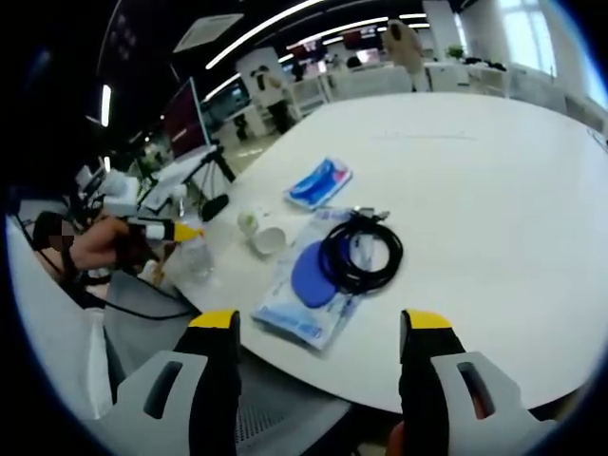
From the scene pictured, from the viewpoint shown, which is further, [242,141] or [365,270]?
[242,141]

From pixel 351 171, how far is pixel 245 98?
461.6 cm

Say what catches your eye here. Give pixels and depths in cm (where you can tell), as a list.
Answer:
- chair (142, 328)
- tipped paper cup (261, 231): 30.1 cm
- blue-and-white pouch (313, 285): 25.0 cm
- blue tissue pack (319, 181): 40.5 cm
- coiled black cable (361, 254)

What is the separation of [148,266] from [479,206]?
3.999 feet

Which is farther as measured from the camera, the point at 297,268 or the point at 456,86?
the point at 456,86

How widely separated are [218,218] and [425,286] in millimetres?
491

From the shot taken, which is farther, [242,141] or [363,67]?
[242,141]

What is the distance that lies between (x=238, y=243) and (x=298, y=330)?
0.792 feet

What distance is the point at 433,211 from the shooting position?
273 millimetres

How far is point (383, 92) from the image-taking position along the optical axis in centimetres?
94.1

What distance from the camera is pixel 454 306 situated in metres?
0.17

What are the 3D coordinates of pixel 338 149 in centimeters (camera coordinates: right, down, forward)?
(6.9, -20.4, 53.1)

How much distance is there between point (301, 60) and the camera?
107.27 inches

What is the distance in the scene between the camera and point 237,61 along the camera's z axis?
125.52 inches

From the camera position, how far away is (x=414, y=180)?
33.8cm

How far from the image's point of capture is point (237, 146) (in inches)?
162.99

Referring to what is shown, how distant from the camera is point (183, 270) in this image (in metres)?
0.40

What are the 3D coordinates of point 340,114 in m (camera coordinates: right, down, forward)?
(0.120, -0.490, 0.810)
